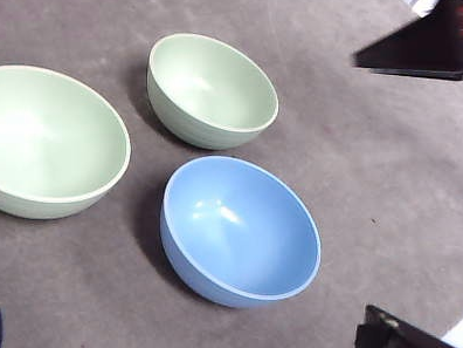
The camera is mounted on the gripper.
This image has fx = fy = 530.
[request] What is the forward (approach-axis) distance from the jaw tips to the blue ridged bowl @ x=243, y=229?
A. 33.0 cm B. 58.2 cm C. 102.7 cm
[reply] A
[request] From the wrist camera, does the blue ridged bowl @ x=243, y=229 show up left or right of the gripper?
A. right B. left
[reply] A
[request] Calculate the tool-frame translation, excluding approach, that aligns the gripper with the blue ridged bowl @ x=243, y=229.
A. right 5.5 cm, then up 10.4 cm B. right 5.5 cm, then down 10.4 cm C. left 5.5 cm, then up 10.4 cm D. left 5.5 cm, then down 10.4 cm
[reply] B
